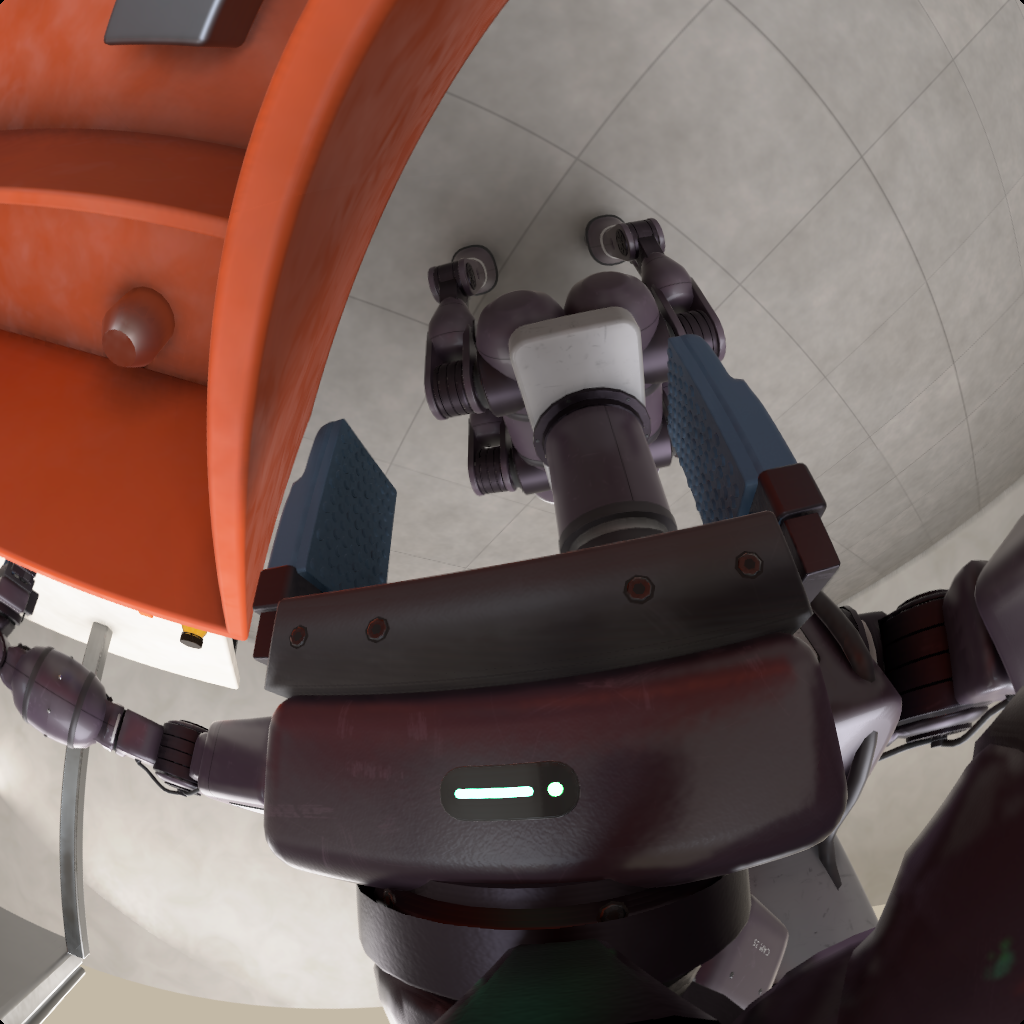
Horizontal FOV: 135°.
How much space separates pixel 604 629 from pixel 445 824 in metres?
0.036

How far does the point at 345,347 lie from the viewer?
1159 mm

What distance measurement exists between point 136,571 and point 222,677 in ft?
4.493

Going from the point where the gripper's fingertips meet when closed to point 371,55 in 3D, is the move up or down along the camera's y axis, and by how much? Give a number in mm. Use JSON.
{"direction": "up", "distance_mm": 51}

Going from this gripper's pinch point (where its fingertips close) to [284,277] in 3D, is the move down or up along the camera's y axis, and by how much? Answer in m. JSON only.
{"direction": "up", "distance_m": 0.024}

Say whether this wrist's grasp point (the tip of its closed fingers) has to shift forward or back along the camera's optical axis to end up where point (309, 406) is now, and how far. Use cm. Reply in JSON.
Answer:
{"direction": "forward", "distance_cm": 18.0}

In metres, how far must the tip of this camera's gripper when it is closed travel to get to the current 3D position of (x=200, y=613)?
0.238

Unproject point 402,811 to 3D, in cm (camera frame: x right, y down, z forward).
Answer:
(-1.6, 4.3, 5.0)

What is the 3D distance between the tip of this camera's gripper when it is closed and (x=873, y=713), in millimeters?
261

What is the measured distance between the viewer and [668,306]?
2.045 feet

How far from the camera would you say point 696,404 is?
0.095 metres

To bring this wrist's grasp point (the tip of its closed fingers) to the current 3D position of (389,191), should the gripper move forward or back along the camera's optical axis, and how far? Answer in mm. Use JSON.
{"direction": "forward", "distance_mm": 71}

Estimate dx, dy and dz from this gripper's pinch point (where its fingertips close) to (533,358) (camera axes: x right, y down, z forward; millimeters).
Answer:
(29, -184, 443)

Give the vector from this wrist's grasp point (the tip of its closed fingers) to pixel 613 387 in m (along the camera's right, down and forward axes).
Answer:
(0.151, -0.158, 0.490)

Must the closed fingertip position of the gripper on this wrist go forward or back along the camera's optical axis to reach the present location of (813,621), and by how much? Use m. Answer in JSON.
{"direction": "forward", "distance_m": 0.120}

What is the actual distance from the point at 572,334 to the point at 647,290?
165mm

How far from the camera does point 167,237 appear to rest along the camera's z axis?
0.644 feet

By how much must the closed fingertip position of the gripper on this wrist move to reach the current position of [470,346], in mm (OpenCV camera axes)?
(-70, -249, 559)

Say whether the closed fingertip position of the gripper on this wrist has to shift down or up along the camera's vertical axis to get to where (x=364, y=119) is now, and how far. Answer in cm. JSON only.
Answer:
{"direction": "up", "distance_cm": 6.1}

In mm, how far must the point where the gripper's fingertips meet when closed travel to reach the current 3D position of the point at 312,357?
140
